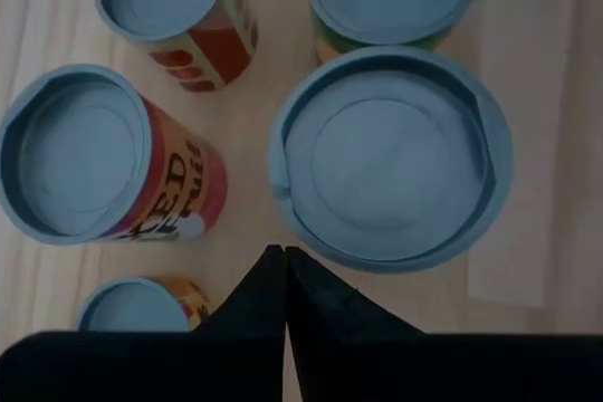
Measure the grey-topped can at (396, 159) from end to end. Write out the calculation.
Actual size ≈ 6.3 cm
Edges: (269, 159), (511, 159)
Size in the image = 511 - 269 = 242 px
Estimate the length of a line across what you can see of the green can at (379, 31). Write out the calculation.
Actual size ≈ 5.0 cm
Edges: (316, 31), (449, 31)
Size in the image = 449 - 316 = 133 px
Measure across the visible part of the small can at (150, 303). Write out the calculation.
Actual size ≈ 6.0 cm
Edges: (83, 303), (208, 303)
Size in the image = 208 - 83 = 125 px
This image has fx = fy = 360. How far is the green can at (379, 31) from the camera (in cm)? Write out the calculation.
Depth = focal length * actual size / size in the image = 360 * 5.0 / 133 = 13.5 cm
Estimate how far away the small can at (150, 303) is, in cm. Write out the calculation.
Depth = focal length * actual size / size in the image = 360 * 6.0 / 125 = 17.3 cm
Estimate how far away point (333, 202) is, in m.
0.106
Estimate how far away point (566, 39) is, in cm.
20.7
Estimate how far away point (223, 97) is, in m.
0.208
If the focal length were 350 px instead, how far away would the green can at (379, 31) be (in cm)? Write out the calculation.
Depth = focal length * actual size / size in the image = 350 * 5.0 / 133 = 13.2 cm
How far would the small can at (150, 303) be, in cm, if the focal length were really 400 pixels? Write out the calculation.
Depth = focal length * actual size / size in the image = 400 * 6.0 / 125 = 19.2 cm
